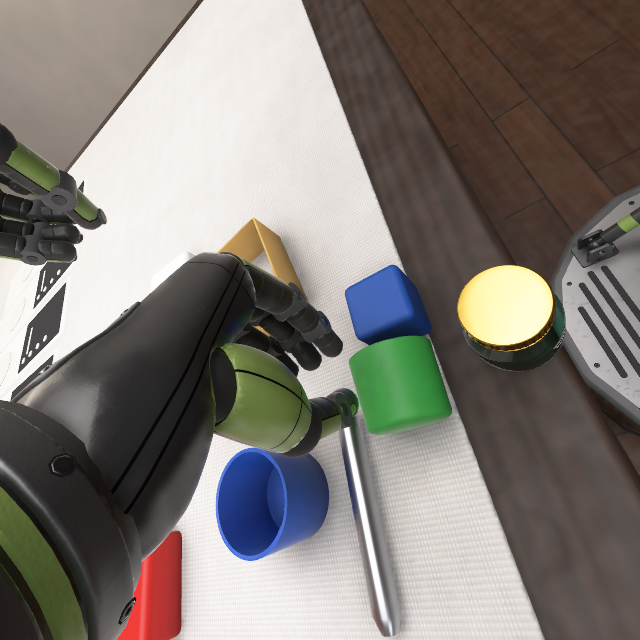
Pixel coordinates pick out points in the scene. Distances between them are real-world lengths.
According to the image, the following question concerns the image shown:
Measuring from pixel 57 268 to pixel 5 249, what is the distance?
90.6cm

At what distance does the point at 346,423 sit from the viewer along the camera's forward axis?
157mm

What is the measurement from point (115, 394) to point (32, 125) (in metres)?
2.942

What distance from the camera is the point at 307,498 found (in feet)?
0.840

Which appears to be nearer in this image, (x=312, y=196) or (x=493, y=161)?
(x=312, y=196)

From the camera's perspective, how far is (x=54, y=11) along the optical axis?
1672 millimetres

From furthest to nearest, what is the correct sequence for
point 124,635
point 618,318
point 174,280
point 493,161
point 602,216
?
point 493,161 > point 602,216 > point 618,318 > point 124,635 > point 174,280

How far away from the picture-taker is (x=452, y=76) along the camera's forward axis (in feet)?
4.243

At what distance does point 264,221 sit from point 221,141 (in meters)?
0.253

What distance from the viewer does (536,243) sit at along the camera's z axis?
944 mm

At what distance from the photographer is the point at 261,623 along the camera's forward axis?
11.08 inches

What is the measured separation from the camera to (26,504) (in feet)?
0.167

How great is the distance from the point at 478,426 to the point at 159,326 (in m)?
0.227

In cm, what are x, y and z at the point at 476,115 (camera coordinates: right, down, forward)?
(55.1, -72.0, 118.0)

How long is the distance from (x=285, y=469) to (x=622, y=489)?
0.678 ft

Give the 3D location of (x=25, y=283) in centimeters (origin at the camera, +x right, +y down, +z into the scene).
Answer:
(-96.6, -12.0, 109.9)

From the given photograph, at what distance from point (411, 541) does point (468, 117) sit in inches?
54.44

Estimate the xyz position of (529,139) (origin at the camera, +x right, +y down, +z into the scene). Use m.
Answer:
(0.653, -0.563, 1.045)

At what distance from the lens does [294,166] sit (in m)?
0.446

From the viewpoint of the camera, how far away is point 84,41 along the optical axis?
5.877 feet

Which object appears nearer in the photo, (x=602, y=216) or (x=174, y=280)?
(x=174, y=280)

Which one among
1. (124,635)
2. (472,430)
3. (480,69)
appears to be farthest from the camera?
(480,69)

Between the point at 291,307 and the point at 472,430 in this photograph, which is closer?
the point at 291,307
